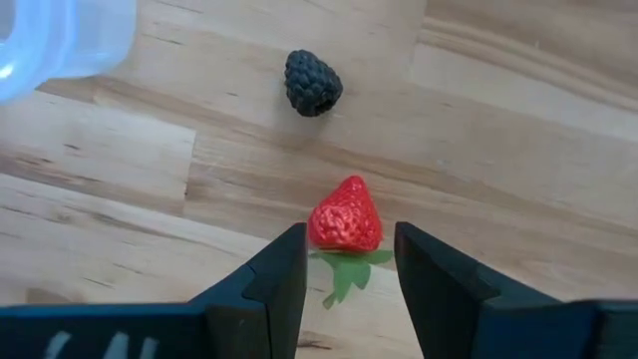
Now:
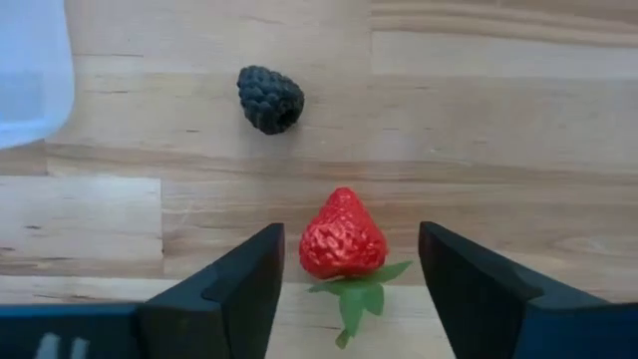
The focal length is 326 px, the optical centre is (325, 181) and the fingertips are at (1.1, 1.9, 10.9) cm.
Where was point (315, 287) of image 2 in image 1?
[315, 254]
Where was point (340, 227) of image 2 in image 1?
[349, 211]
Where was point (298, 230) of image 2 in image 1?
[309, 203]
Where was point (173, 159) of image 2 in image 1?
[211, 115]
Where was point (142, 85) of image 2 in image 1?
[196, 40]
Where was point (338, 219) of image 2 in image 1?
[348, 205]
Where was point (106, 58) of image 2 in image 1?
[166, 6]
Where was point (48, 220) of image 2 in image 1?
[87, 144]
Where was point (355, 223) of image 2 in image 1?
[362, 211]
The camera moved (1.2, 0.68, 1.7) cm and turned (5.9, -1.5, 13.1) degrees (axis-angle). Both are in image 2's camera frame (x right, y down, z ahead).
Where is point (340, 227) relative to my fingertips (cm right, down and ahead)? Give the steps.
Same point in image 1: (349, 211)
Lens distortion: small
Corrected for the turn = (349, 211) rotated by (-5.9, 1.5, -13.1) degrees = (368, 238)
Parallax in x = 368 - 340 = 28 px
Pixels from centre = 368 - 325 = 43 px
Depth = (focal length × move right - pixels from centre × move ahead) / parallax = (326 × 1.2 - 43 × 1.7) / 28 = (391.2 - 73.1) / 28 = 318.1 / 28 = 11.4 cm
Right of the camera = (x - centre x) × depth / focal length = (340 - 325) × 11.4 / 326 = 0.5 cm
Down from the camera = (y - centre y) × depth / focal length = (227 - 181) × 11.4 / 326 = 1.6 cm
Offset = (right, down, depth) - fingertips = (0.5, 1.6, 11.4) - (1.1, 1.9, 10.9) = (-0.6, -0.3, 0.5) cm
If I closed now, would that point be between the fingertips? maybe
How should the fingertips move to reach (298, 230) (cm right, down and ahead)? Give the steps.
Same point in image 1: (309, 203)
Lens distortion: small
Corrected for the turn = (309, 203) rotated by (-5.9, 1.5, -13.1) degrees = (327, 239)
Parallax in x = 327 - 298 = 29 px
Pixels from centre = 327 - 325 = 2 px
Depth = (focal length × move right - pixels from centre × move ahead) / parallax = (326 × 1.2 - 2 × 1.7) / 29 = (391.2 - 3.4) / 29 = 387.8 / 29 = 13.4 cm
Right of the camera = (x - centre x) × depth / focal length = (298 - 325) × 13.4 / 326 = -1.1 cm
Down from the camera = (y - centre y) × depth / focal length = (230 - 181) × 13.4 / 326 = 2.0 cm
Offset = (right, down, depth) - fingertips = (-1.1, 2.0, 13.4) - (1.1, 1.9, 10.9) = (-2.2, 0.1, 2.5) cm
If I closed now, would that point be between the fingertips? no
